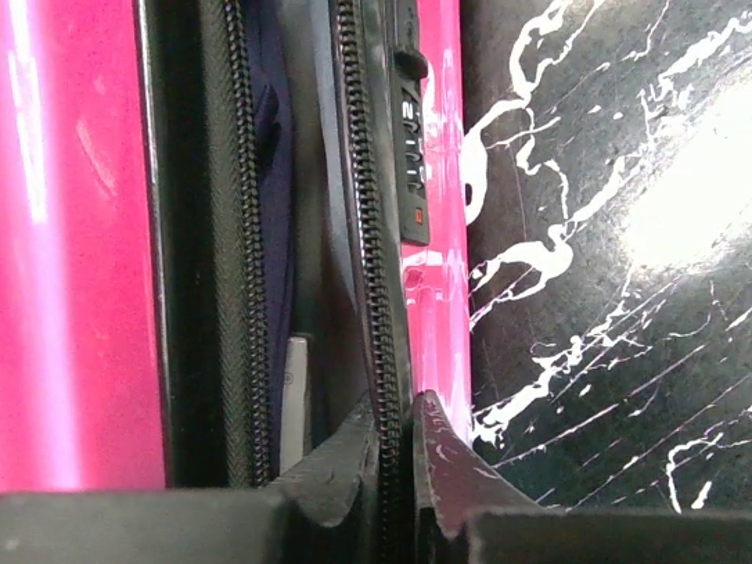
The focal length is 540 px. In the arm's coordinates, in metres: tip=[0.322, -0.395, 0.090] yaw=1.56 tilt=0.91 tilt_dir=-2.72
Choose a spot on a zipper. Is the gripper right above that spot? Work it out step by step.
Zipper: at (256, 471)
Where the gripper would land: (487, 376)
Gap right in the image ≈ -0.017 m
Gap up in the image ≈ -0.010 m
Image right, in the arm's axes = (cos(yaw), sin(yaw)) = (cos(1.56), sin(1.56)) = (0.011, 1.000)
Image up, in the arm's axes = (-sin(yaw), cos(yaw)) = (-1.000, 0.011)
Move = gap right × image right + gap up × image up = -0.017 × (0.011, 1.000) + (-0.010) × (-1.000, 0.011) = (0.010, -0.017) m
Goal = tip + move = (0.322, -0.395) + (0.010, -0.017) = (0.332, -0.412) m
Length of the move = √(0.010² + (-0.017)²) = 0.01972 m
Lined up (within 0.02 m)? 0.01972 < 0.02, so yes
